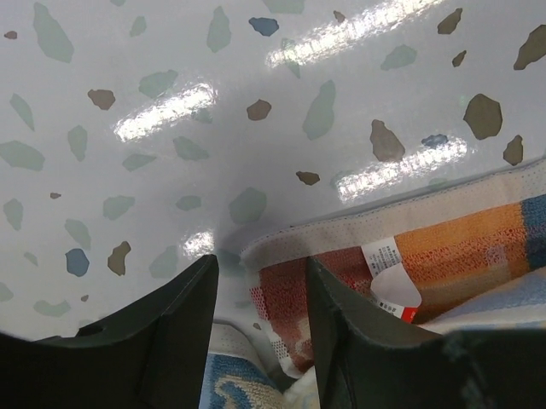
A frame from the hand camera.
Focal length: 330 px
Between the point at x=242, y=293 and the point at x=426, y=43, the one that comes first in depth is the point at x=426, y=43.
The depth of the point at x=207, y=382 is 154 mm.
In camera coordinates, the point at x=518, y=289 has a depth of 130 mm.
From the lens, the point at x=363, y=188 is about 147 mm away.
